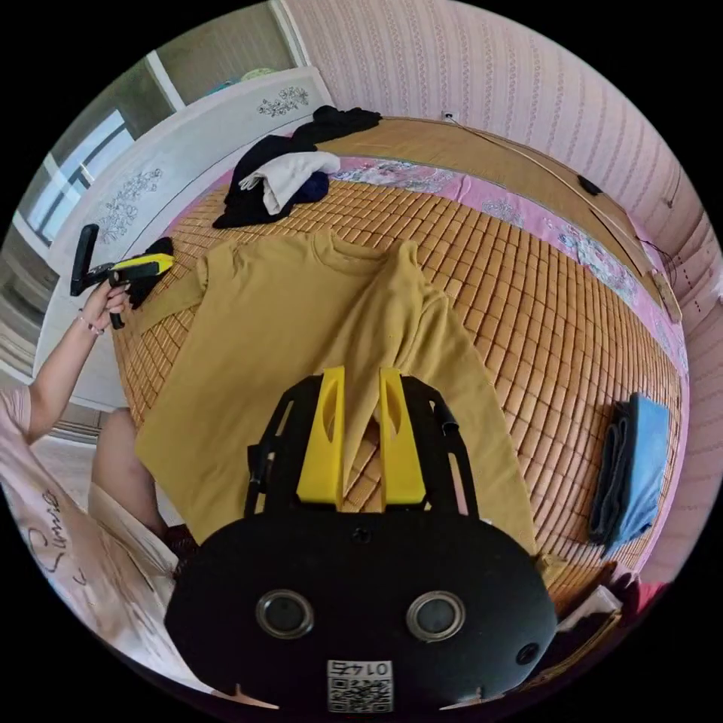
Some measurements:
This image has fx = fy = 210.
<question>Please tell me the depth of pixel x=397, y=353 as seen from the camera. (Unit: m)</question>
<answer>0.258 meters.</answer>
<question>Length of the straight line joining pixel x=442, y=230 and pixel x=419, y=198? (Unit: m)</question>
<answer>0.127 meters.</answer>
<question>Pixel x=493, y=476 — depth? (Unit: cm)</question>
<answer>20.3 centimeters.</answer>
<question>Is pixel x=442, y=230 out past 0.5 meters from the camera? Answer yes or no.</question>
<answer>No.</answer>
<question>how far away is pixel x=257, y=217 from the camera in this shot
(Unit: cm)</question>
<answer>40.9 centimeters.</answer>
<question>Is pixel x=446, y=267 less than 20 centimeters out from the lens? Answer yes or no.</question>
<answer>No.</answer>
